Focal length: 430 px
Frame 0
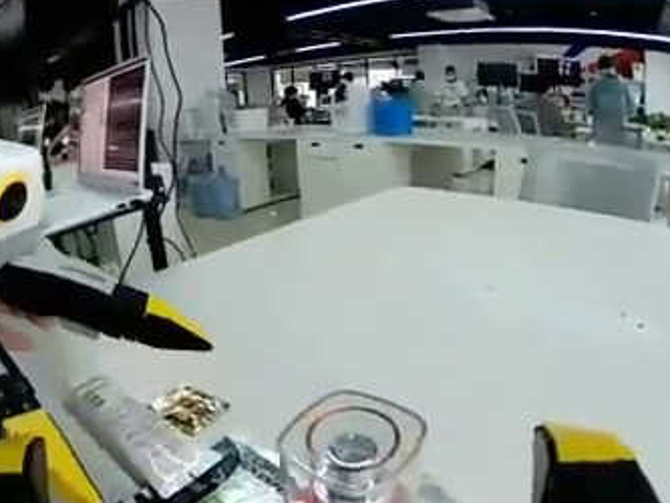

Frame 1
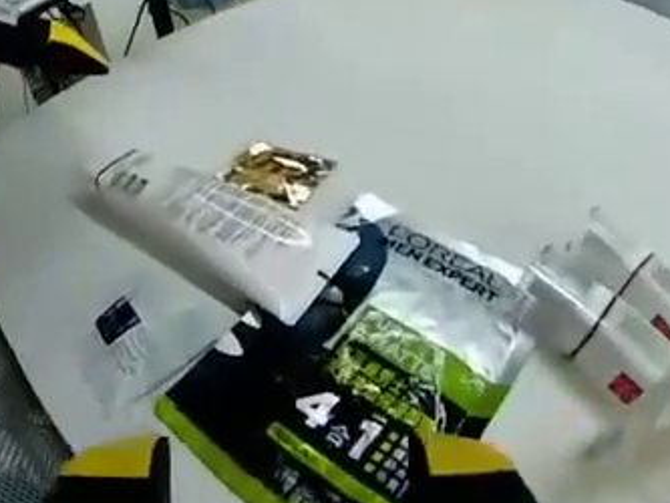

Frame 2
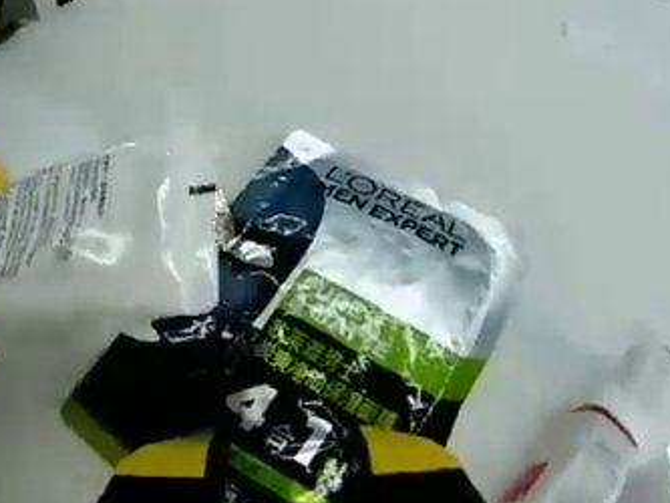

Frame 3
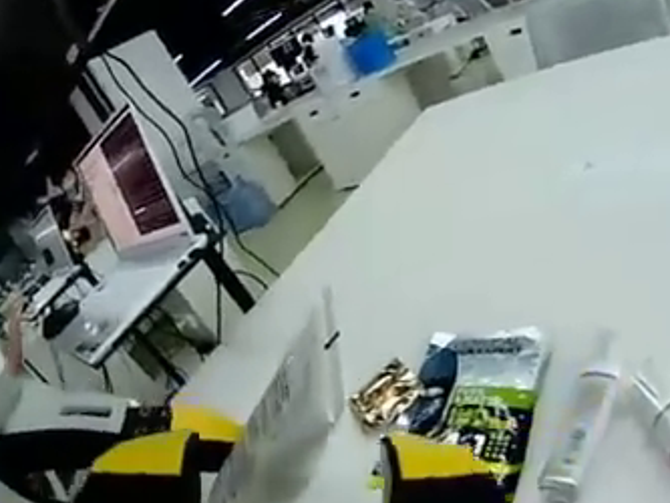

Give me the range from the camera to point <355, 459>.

12.4in

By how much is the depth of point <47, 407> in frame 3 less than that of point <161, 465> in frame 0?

4.6in

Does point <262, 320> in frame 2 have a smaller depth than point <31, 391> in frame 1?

yes

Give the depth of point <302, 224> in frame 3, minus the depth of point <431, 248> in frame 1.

119.4in

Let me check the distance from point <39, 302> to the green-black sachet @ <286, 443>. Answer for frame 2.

3.2in

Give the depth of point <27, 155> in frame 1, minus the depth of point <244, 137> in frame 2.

4.6in

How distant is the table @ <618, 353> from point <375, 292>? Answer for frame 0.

13.2in

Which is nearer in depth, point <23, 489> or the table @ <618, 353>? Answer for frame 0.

point <23, 489>

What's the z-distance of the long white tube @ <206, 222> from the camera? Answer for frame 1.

8.0in

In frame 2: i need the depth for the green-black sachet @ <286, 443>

4.7in

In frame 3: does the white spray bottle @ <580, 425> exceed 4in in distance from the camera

yes

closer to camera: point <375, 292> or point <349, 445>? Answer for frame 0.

point <349, 445>

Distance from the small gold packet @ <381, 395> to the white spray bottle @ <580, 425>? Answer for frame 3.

7.3in

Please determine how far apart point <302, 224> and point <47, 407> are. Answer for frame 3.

122.3in

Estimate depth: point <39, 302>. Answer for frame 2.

3.1in

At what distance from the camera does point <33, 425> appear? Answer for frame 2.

4.5in

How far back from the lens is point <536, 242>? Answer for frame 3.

16.6in

